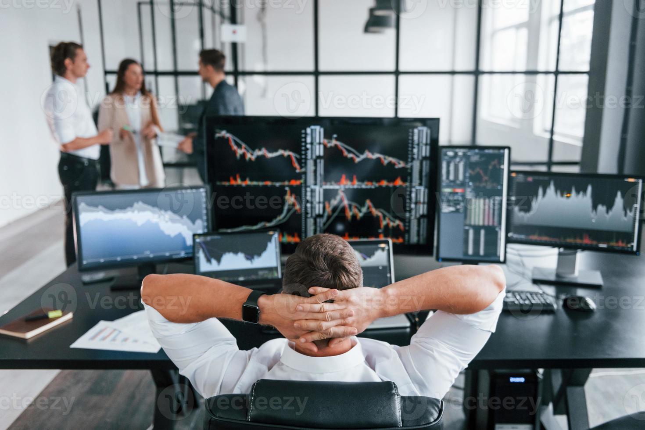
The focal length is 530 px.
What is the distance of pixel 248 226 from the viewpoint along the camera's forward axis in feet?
6.79

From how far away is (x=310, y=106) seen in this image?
14.3 feet

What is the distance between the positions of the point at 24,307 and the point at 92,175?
197cm

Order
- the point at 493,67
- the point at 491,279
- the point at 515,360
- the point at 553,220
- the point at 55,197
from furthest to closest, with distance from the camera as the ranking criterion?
the point at 55,197
the point at 493,67
the point at 553,220
the point at 515,360
the point at 491,279

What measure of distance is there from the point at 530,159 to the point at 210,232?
3513 mm

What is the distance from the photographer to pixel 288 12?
13.9ft

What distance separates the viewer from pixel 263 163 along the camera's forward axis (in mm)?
2008

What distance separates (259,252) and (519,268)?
103 cm

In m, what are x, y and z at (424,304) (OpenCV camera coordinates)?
(0.20, 0.17, 1.02)

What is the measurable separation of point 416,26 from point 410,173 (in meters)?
2.66

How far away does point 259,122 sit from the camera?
6.53 feet

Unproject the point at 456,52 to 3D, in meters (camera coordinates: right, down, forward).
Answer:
(1.10, -1.32, 4.31)

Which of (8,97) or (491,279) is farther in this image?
(8,97)

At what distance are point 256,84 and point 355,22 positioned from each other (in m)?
0.95

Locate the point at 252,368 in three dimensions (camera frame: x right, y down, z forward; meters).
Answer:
(-0.14, 0.30, 1.04)

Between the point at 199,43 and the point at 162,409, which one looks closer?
the point at 162,409

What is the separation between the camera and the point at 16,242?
484cm

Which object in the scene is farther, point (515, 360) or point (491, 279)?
point (515, 360)

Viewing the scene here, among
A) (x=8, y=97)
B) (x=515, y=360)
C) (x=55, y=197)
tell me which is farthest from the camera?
(x=55, y=197)

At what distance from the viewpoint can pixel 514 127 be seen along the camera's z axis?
4566 millimetres

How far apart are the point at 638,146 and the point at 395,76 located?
2.05 meters

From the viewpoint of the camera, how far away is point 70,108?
336 centimetres

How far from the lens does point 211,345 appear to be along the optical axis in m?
1.11
